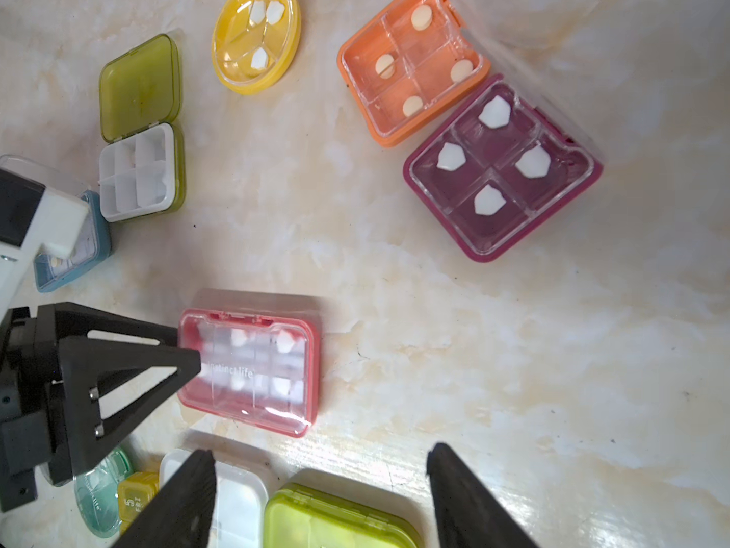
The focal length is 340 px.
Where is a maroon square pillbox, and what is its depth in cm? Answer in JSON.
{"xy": [500, 169], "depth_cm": 17.7}
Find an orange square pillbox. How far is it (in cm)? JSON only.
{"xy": [413, 61], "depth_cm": 19.9}
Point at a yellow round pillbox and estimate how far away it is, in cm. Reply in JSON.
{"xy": [257, 36], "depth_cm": 25.2}
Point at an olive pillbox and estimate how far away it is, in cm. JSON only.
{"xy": [140, 137], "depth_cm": 29.7}
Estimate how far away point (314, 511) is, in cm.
20.9
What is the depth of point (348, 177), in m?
0.226
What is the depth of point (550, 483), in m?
0.171
